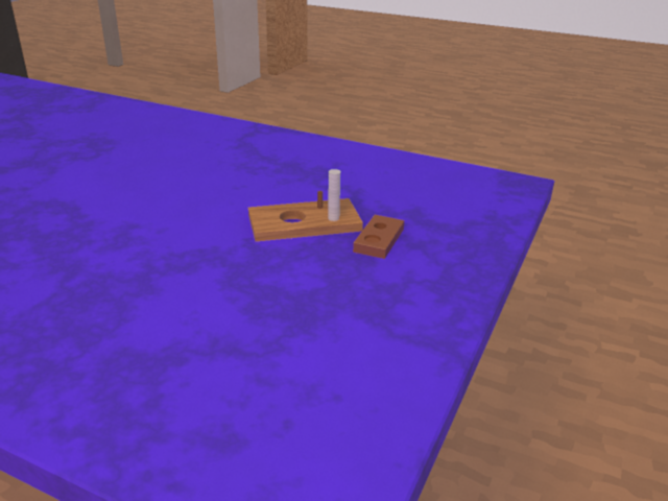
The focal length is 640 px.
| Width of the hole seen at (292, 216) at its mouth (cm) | 2.7 cm |
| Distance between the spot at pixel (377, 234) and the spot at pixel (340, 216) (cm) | 5.2 cm |
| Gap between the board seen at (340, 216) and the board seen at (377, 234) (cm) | 0.5 cm |
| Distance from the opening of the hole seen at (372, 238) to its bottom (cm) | 0.3 cm |
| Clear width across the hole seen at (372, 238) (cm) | 1.6 cm |
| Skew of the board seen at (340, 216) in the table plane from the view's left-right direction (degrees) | 13° |
